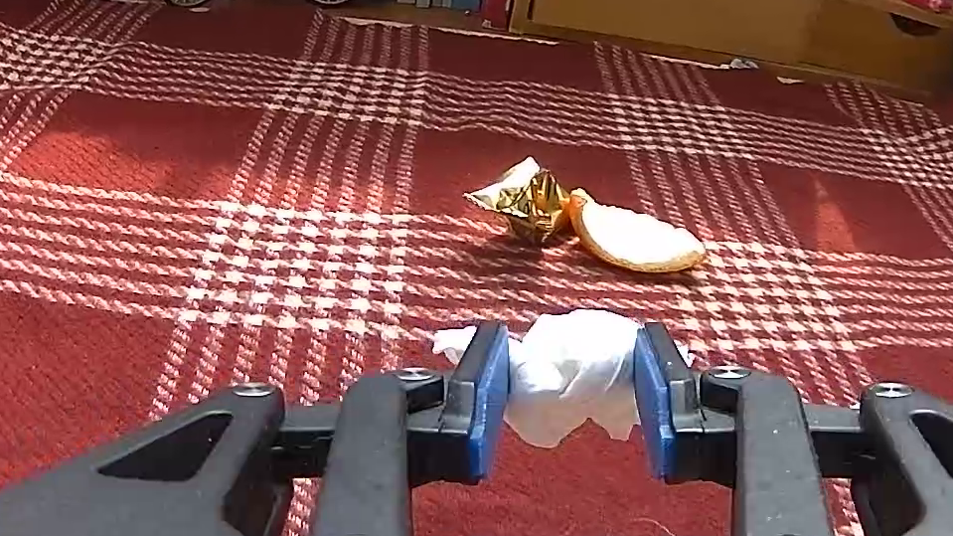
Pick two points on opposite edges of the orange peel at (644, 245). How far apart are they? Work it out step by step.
Real size: about 6.4 cm
Edges: (566, 216), (697, 265)
Apparent size = sqrt((697 - 566)^2 + (265 - 216)^2) = 140 px
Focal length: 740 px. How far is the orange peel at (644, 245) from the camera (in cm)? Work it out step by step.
Depth = focal length * real size / apparent size = 740 * 6.4 / 140 = 33.8 cm
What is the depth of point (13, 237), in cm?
24.6
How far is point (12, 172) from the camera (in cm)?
27.5
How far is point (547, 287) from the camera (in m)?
0.312
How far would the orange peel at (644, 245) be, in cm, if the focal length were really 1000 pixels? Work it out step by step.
Depth = focal length * real size / apparent size = 1000 * 6.4 / 140 = 45.7 cm
